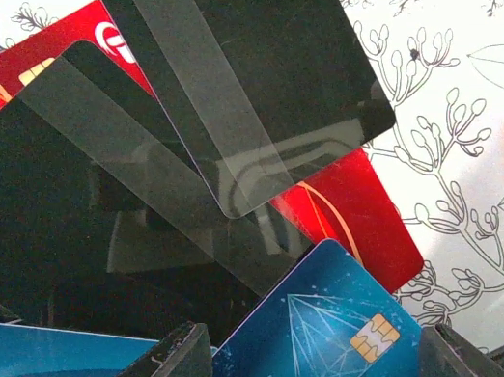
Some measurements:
To crop this photo so the black card at (239,34) is cut out but the red card at (339,207) stays in, which side should be trimmed: left or right? left
Going straight to the blue card at (317,361) from the black card at (239,34), does the wrist move toward the image's left or right side? right
Taking the top-left corner as the origin, which would have the minimum y pixel coordinate, the black card at (239,34) or the blue card at (317,361)? the black card
